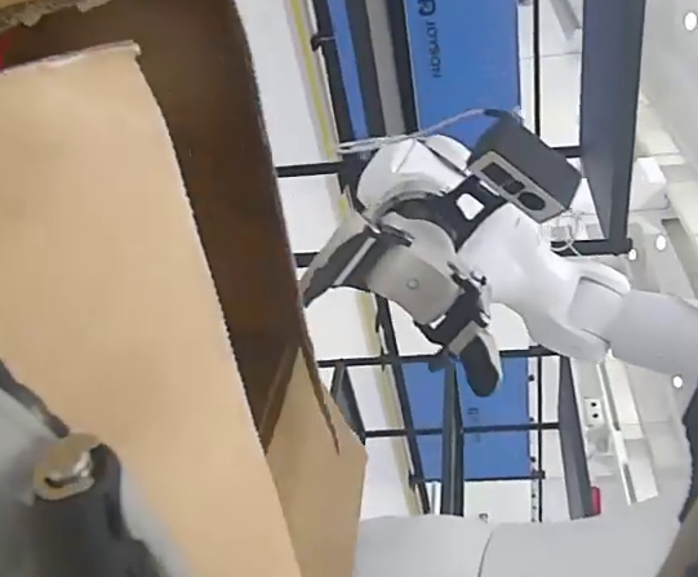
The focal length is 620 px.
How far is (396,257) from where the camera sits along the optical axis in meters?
0.390

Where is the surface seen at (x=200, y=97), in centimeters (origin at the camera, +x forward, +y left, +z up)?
(30.9, 7.2, 9.3)

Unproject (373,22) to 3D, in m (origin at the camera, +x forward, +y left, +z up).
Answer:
(0.814, -0.032, 0.350)

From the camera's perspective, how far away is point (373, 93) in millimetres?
850

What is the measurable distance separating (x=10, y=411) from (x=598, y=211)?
985 millimetres

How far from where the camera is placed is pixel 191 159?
32.7cm

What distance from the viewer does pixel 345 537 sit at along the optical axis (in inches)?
15.84

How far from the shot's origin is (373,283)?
39.8 cm

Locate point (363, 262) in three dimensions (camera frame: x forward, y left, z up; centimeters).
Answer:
(38.4, -0.9, 1.6)

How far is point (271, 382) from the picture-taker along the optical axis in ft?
1.202

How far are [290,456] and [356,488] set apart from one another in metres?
0.107

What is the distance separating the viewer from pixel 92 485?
0.277 ft

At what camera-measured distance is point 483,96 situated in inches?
121.17

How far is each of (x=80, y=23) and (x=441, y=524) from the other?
18.21 inches

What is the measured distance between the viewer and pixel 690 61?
511.3cm
